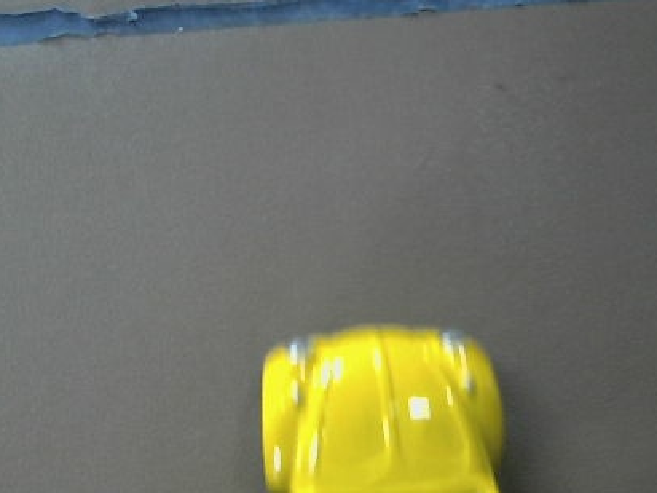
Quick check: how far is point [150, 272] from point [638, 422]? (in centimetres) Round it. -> About 12 cm
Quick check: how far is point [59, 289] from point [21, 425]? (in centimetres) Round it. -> About 3 cm
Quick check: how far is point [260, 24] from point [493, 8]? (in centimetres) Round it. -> About 6 cm
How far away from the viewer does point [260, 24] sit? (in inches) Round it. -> About 8 in
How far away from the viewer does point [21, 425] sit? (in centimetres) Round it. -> About 16 cm
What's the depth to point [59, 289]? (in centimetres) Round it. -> About 17 cm
